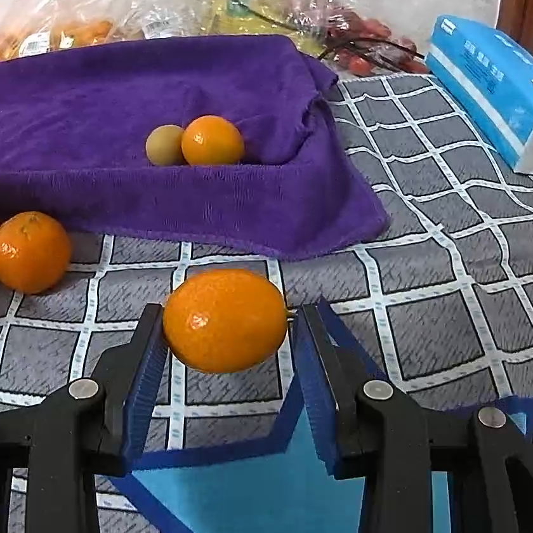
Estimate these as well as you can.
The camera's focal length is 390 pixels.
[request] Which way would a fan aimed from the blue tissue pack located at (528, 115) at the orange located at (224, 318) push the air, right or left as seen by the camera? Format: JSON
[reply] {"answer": "left"}
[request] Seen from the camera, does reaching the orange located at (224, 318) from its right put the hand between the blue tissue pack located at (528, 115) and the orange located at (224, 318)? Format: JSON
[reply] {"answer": "yes"}
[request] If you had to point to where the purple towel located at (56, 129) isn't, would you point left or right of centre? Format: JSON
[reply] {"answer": "right"}
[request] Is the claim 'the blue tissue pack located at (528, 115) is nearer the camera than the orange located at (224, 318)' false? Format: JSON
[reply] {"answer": "yes"}
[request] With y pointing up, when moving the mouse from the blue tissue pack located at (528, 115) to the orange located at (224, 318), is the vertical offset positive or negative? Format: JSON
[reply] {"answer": "negative"}
